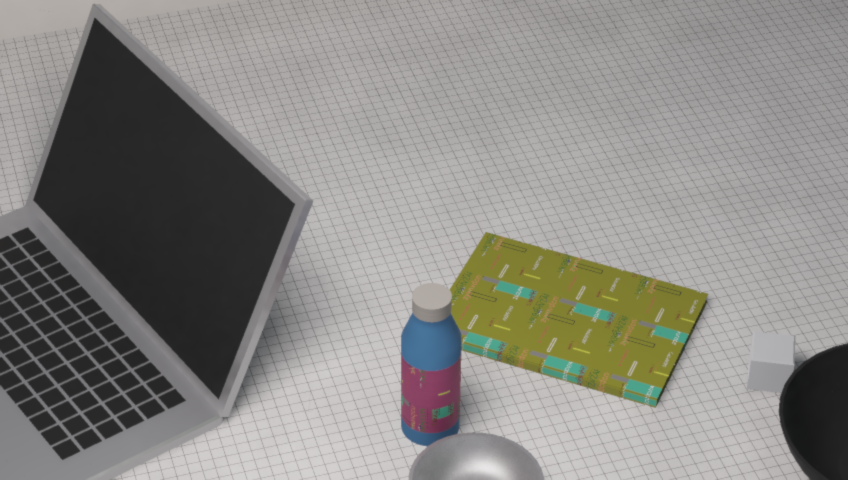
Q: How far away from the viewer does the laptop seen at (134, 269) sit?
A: approx. 1.77 m
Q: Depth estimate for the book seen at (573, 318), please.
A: approx. 1.78 m
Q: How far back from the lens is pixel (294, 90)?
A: approx. 2.04 m
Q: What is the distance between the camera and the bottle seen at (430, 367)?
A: approx. 1.63 m
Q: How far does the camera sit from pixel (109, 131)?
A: approx. 1.80 m
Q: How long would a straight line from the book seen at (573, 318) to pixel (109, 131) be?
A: approx. 0.42 m
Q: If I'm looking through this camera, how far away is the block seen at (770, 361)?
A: approx. 1.71 m
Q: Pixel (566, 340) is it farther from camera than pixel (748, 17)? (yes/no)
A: no
